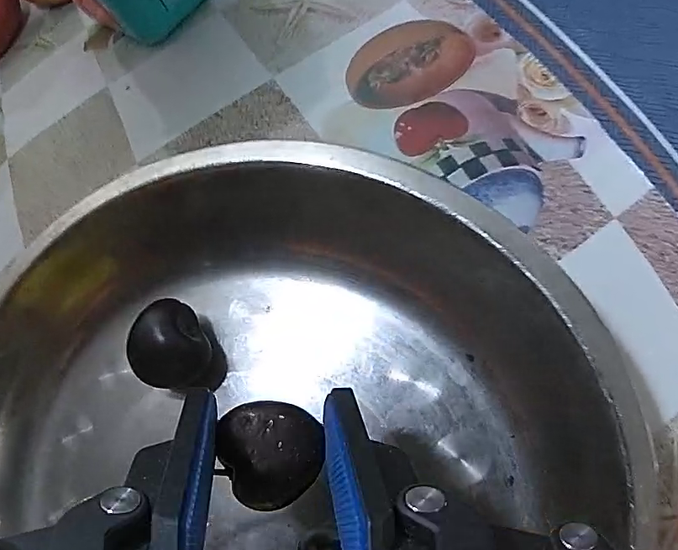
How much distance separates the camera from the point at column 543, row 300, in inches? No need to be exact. ~5 inches
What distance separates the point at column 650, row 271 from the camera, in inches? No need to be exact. ~6 inches
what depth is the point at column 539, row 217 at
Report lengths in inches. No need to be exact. ~6 inches
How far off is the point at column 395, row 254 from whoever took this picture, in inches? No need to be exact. ~6 inches
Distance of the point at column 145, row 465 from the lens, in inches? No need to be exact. ~4 inches
